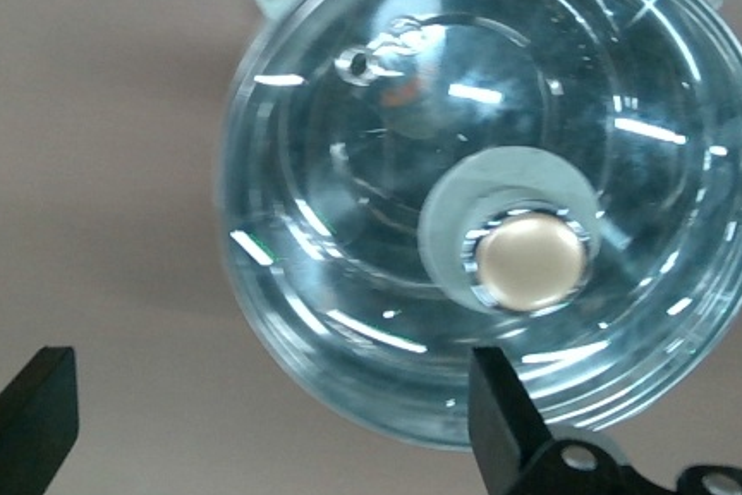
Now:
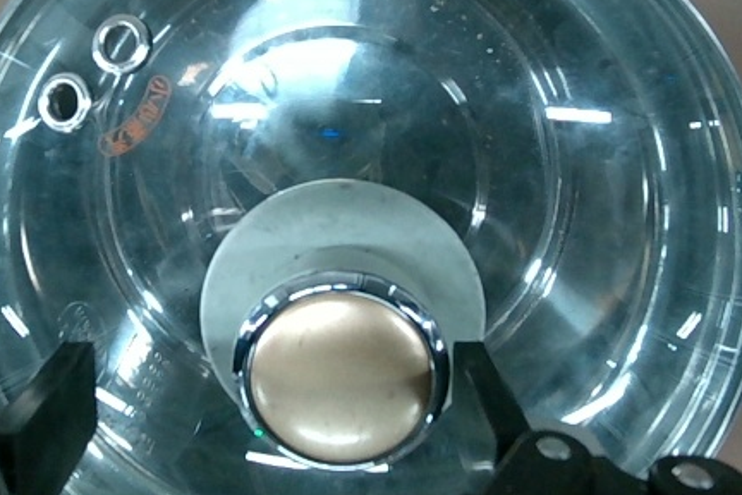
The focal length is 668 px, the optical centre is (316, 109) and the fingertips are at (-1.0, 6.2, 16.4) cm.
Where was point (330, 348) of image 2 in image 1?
[532, 245]
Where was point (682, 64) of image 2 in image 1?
[736, 105]
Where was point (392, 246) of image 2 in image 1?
[556, 193]
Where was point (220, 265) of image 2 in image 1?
[446, 187]
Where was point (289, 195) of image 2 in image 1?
[502, 151]
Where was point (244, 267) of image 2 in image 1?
[462, 190]
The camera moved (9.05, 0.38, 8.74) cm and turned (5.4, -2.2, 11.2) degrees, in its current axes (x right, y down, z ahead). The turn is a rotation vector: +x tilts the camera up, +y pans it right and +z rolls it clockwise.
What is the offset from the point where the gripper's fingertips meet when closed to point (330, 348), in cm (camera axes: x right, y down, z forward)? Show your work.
Match in image 1: (532, 245)
Lens distortion: small
Corrected for the turn = (532, 245) rotated by (-5.4, 2.2, -11.2) degrees = (595, 265)
Parallax in x = 595 - 330 = 265 px
Pixels from centre = 595 - 316 = 279 px
Depth = (focal length · move right - pixels from centre · move ahead) / parallax = (668 · 9.05 - 279 · 8.74) / 265 = (6045.4 - 2438.46) / 265 = 3606.94 / 265 = 13.6 cm
Right of the camera = (x - centre x) · depth / focal length = (330 - 316) · 13.6 / 668 = 0.3 cm
Down from the camera = (y - centre y) · depth / focal length = (348 - 109) · 13.6 / 668 = 4.9 cm
From the fingertips = (right, down, depth) - fingertips = (0.3, 4.9, 13.6) - (-1.0, 6.2, 16.4) = (1.3, -1.3, -2.8) cm
Would the fingertips close on that exact spot? maybe
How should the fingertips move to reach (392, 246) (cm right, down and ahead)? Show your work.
Match in image 1: (556, 193)
Lens distortion: small
Corrected for the turn = (556, 193) rotated by (-5.4, 2.2, -11.2) degrees = (607, 207)
Parallax in x = 607 - 392 = 215 px
Pixels from centre = 607 - 316 = 291 px
Depth = (focal length · move right - pixels from centre · move ahead) / parallax = (668 · 9.05 - 291 · 8.74) / 215 = (6045.4 - 2543.34) / 215 = 3502.06 / 215 = 16.3 cm
Right of the camera = (x - centre x) · depth / focal length = (392 - 316) · 16.3 / 668 = 1.9 cm
Down from the camera = (y - centre y) · depth / focal length = (246 - 109) · 16.3 / 668 = 3.3 cm
From the fingertips = (right, down, depth) - fingertips = (1.9, 3.3, 16.3) - (-1.0, 6.2, 16.4) = (2.9, -2.9, -0.1) cm
Would the fingertips close on that exact spot? no
